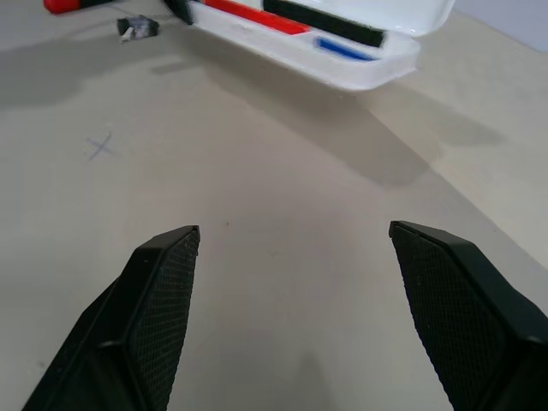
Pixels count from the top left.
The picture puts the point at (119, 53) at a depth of 31.5 cm.
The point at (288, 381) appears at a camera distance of 13.4 cm.
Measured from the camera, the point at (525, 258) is 21.8 cm away.
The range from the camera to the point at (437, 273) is 7.6 cm.
